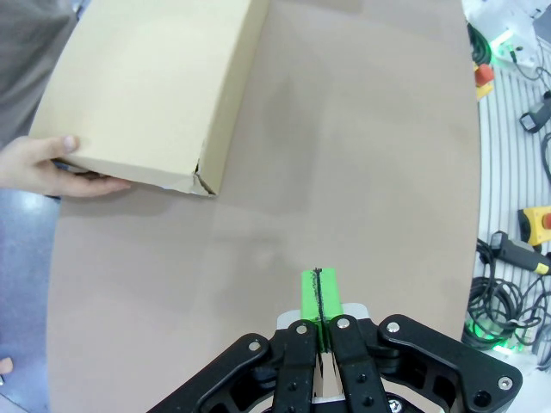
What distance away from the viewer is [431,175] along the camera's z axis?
0.393m

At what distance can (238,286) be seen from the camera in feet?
1.209

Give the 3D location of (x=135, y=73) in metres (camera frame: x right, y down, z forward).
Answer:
(-0.147, -0.148, 0.262)

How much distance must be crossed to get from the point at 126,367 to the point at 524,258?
2.300ft

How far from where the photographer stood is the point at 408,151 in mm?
395

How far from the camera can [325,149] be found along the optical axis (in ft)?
1.273

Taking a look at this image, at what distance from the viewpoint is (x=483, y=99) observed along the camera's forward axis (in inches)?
21.21

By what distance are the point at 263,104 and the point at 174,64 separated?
0.149 metres

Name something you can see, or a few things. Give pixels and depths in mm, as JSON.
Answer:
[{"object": "emergency-stop button", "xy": [534, 224], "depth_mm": 472}, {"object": "box", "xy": [147, 86], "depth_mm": 261}]

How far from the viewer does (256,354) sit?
0.101 m

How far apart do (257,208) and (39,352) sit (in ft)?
5.267

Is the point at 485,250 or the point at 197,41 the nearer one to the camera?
the point at 197,41

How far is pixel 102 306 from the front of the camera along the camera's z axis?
0.354 metres

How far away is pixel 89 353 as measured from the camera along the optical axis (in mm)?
346

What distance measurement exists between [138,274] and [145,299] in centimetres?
3.4

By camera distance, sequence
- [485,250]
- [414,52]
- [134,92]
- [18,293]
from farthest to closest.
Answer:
1. [18,293]
2. [485,250]
3. [414,52]
4. [134,92]

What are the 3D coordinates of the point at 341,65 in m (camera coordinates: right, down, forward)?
(0.084, -0.223, 0.402)

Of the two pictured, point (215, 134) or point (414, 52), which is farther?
point (414, 52)
